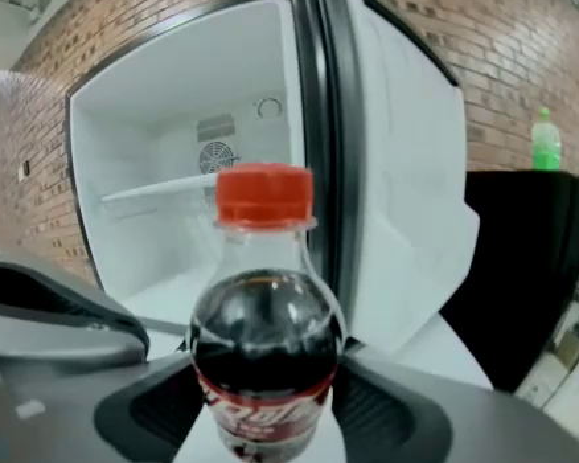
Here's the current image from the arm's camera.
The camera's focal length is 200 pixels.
Between the cola bottle located at column 266, row 340 and pixel column 348, row 106, the one more in the foreground is the cola bottle located at column 266, row 340.
In camera coordinates, pixel column 206, row 270 has a depth of 45.4 centimetres.
From the look of it, pixel column 353, row 360 is 6.9 centimetres from the camera.
In camera coordinates, pixel column 270, row 430 has a depth of 5.4 centimetres.
From the viewpoint of this photo, pixel column 276, row 234 is 5.8 centimetres away.
